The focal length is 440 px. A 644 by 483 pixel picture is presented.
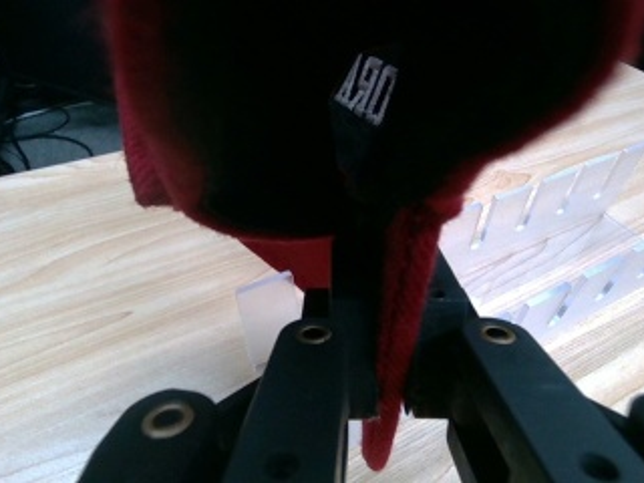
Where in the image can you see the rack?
(574,232)

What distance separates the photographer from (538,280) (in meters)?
0.400

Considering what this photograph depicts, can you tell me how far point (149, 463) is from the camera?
0.050m

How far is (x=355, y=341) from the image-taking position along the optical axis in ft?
0.262

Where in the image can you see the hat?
[212, 151]

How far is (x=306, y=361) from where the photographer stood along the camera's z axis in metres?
0.065

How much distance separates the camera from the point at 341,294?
86 millimetres

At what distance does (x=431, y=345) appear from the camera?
0.077 m
